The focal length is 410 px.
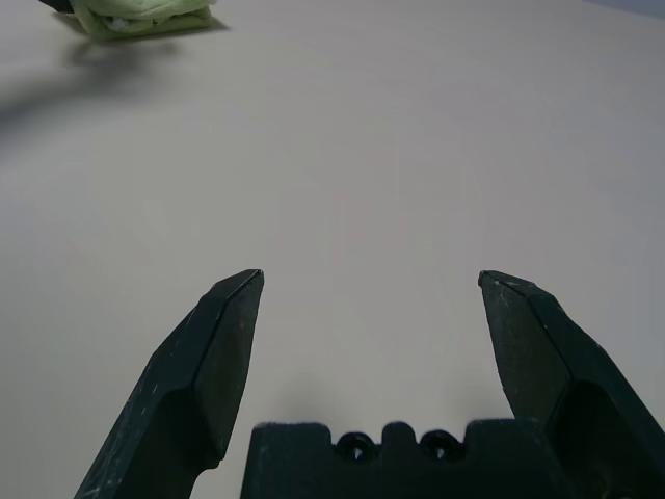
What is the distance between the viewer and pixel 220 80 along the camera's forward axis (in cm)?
38.9

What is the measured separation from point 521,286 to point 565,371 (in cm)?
3.2

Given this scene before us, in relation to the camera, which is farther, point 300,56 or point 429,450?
point 300,56

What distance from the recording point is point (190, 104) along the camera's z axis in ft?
1.147

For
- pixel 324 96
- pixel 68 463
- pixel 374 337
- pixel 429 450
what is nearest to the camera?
pixel 429 450

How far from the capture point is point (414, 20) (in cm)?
63.7

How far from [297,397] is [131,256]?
0.122 metres

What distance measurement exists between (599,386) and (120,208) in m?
0.255

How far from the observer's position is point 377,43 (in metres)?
0.528

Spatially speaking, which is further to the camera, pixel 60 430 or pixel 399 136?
pixel 399 136

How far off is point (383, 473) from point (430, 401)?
13.9 cm

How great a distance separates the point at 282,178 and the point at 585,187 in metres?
0.248

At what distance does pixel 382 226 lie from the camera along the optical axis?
268 millimetres

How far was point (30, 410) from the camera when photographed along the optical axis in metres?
0.161

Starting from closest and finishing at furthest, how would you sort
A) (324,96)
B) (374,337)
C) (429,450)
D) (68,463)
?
(429,450)
(68,463)
(374,337)
(324,96)

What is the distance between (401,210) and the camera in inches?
11.11

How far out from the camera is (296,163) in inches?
12.00

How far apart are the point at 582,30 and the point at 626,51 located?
0.348ft

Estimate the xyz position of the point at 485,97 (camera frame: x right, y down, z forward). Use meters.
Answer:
(0.172, -0.170, 0.445)

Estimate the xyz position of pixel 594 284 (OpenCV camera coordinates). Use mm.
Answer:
(166, 20, 255)

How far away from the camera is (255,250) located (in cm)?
23.9

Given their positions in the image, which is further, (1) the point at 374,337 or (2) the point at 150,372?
(1) the point at 374,337

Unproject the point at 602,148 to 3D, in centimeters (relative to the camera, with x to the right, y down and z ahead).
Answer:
(26.4, -10.1, 39.2)
